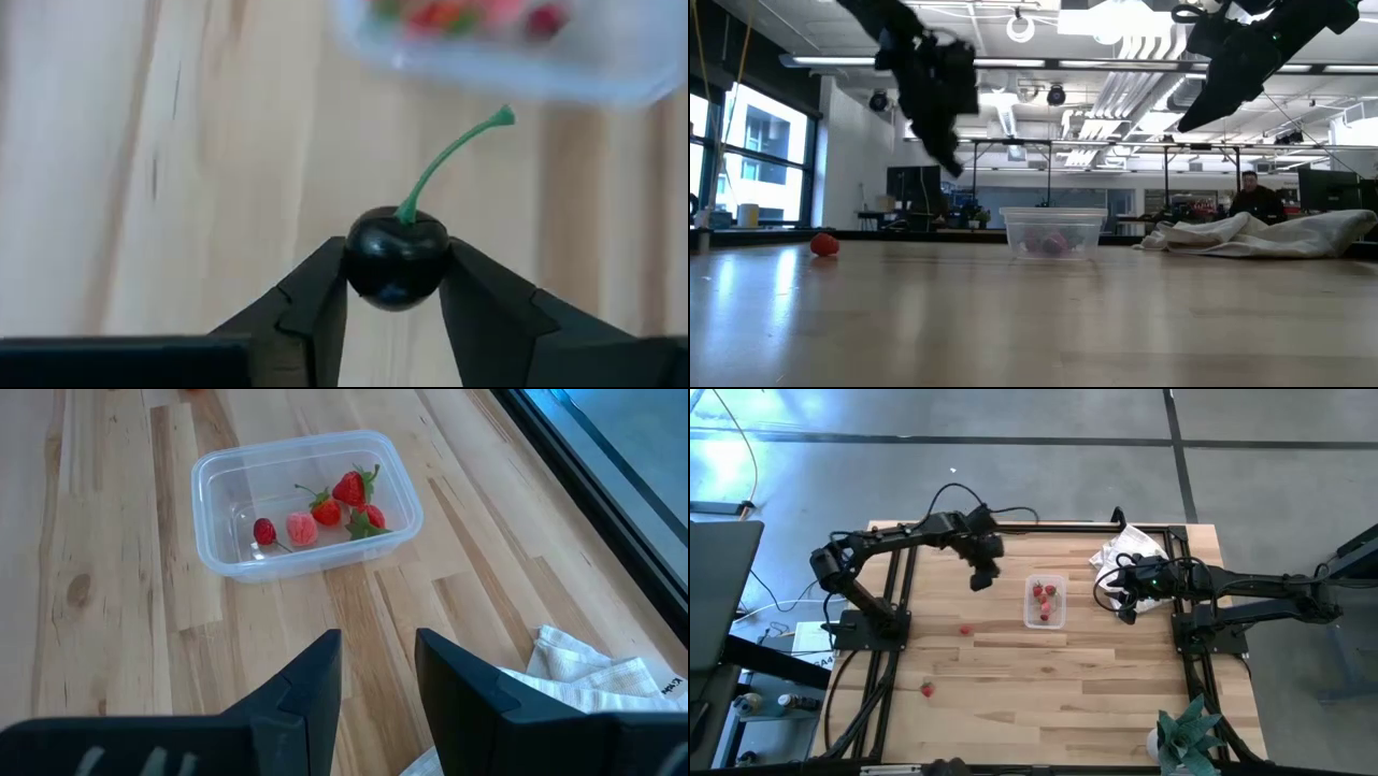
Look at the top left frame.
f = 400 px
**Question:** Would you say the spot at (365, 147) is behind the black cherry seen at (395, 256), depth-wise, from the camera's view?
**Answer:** Yep

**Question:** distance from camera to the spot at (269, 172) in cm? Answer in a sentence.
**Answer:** Judging by eye, the spot at (269, 172) is 21.4 cm from the camera.

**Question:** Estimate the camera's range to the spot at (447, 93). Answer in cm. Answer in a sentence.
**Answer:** The depth of the spot at (447, 93) is 22.8 cm.

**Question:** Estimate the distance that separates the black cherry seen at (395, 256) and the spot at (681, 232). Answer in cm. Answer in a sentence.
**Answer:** The estimated distance from the spot at (681, 232) to the black cherry seen at (395, 256) is 24.4 cm.

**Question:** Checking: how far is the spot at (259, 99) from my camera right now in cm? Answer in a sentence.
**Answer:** In this image, the depth of the spot at (259, 99) is roughly 21.7 cm.

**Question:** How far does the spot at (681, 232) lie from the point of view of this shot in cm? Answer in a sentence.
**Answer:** The estimated depth of the spot at (681, 232) from the camera is 23.4 cm.

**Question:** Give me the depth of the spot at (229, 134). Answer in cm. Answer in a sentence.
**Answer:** Relative to the camera, the spot at (229, 134) sits at a depth of 21.4 cm.

